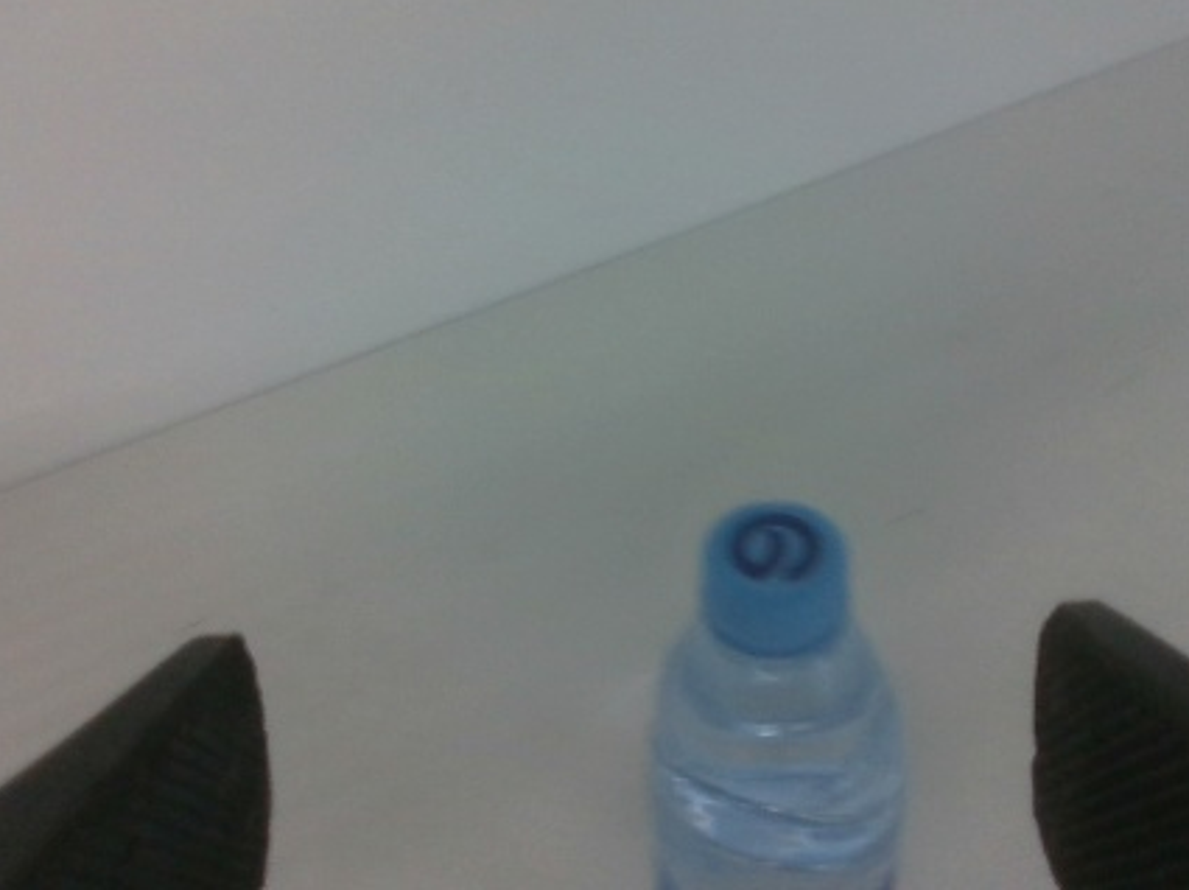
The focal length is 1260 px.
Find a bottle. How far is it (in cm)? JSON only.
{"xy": [779, 776], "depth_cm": 25.5}
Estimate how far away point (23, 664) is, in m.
0.456
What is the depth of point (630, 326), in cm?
56.4
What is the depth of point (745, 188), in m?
0.625
